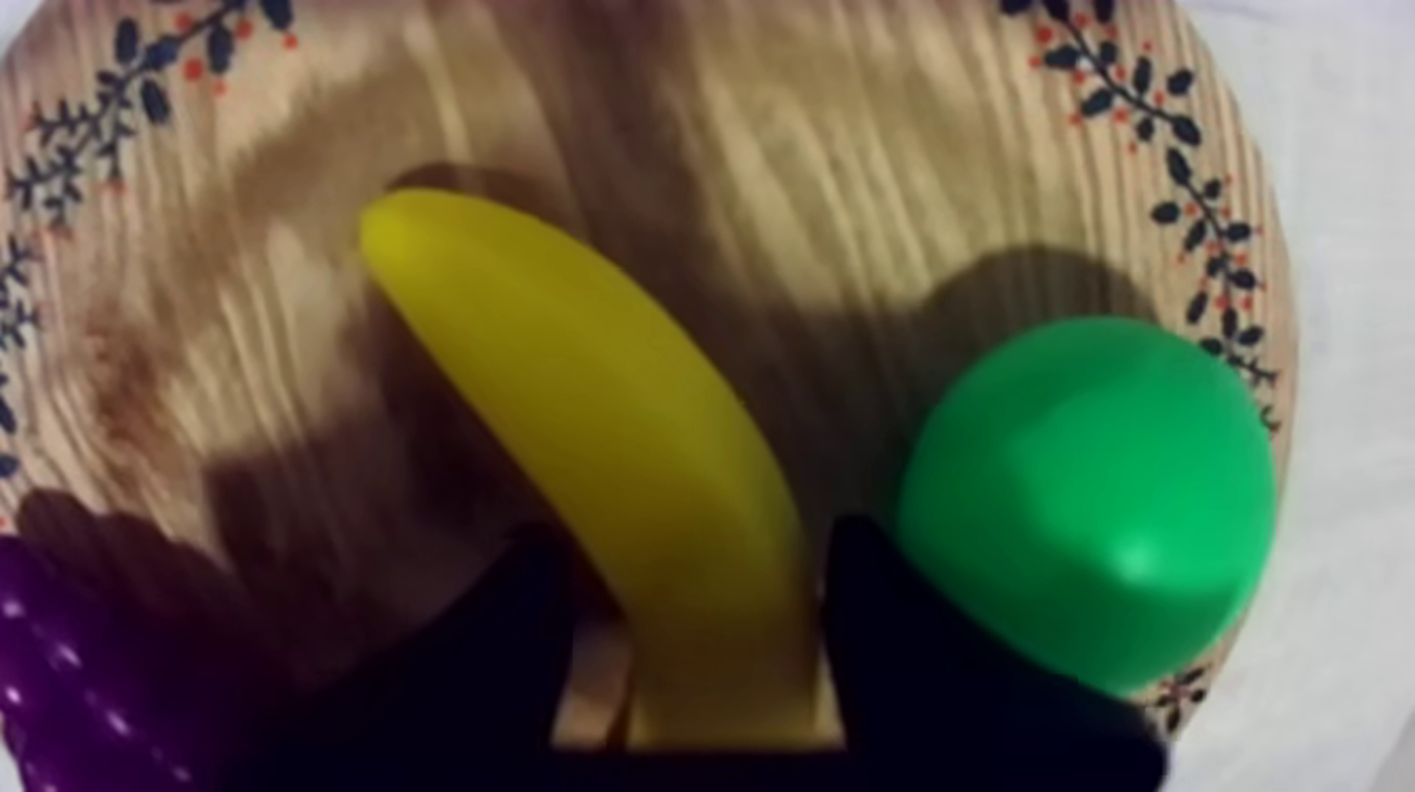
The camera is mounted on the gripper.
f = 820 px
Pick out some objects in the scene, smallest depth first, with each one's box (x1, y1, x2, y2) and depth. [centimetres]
- green plastic ball: [897, 318, 1278, 695]; 10.1 cm
- round wooden board: [0, 0, 1295, 685]; 11.7 cm

